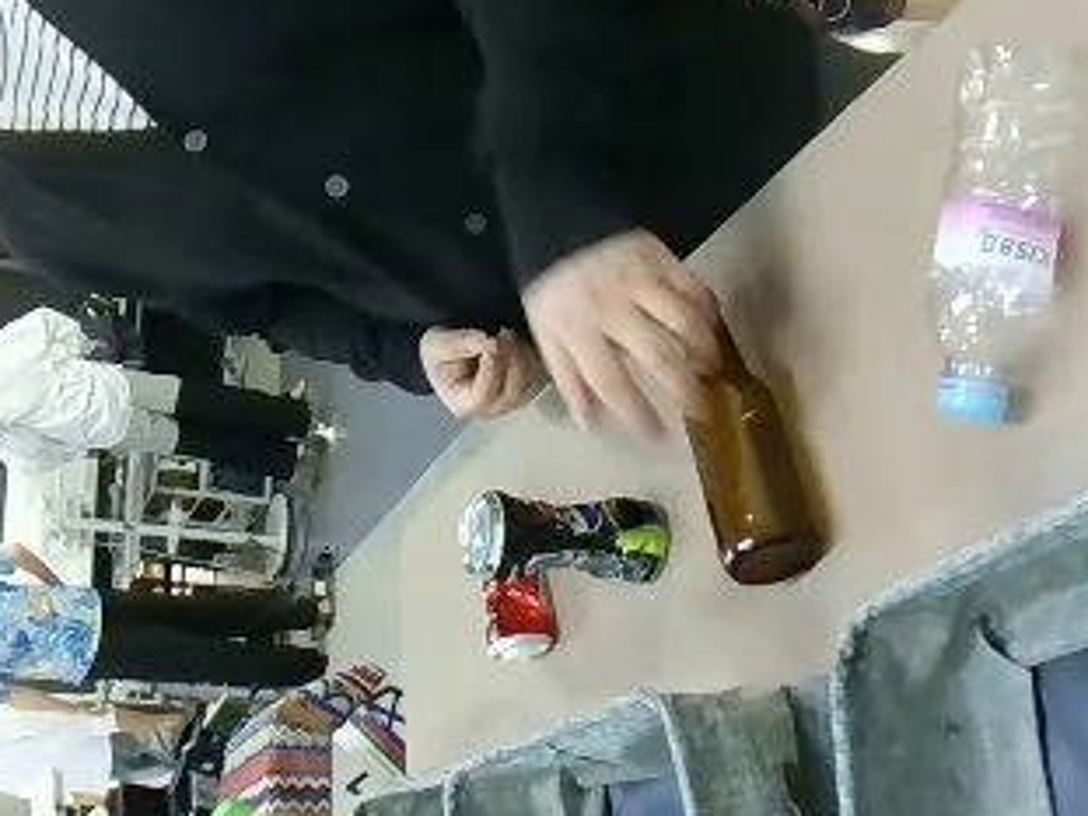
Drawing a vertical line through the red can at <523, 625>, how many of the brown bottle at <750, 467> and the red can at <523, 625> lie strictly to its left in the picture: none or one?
None
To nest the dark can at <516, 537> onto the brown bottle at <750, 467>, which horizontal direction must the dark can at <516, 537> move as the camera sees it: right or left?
Right
